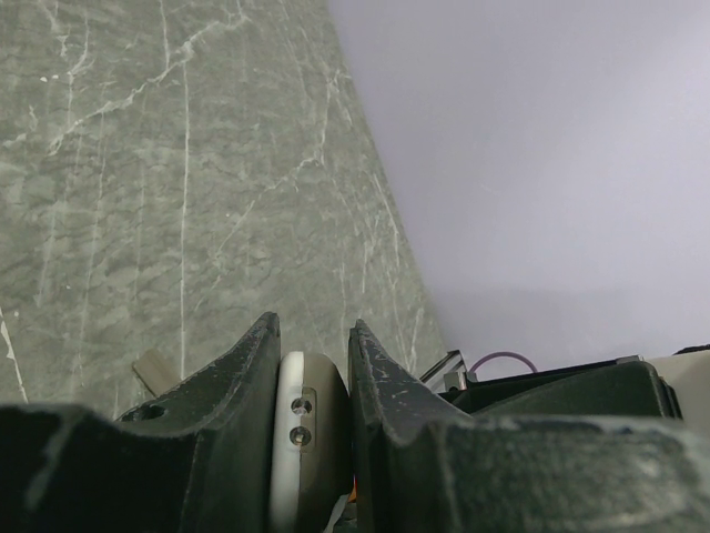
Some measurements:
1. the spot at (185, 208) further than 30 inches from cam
No.
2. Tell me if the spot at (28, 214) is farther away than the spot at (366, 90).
No.
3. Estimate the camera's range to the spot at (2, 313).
10.7 inches.
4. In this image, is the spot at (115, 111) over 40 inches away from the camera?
No.
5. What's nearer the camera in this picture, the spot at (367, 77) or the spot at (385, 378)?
The spot at (385, 378).
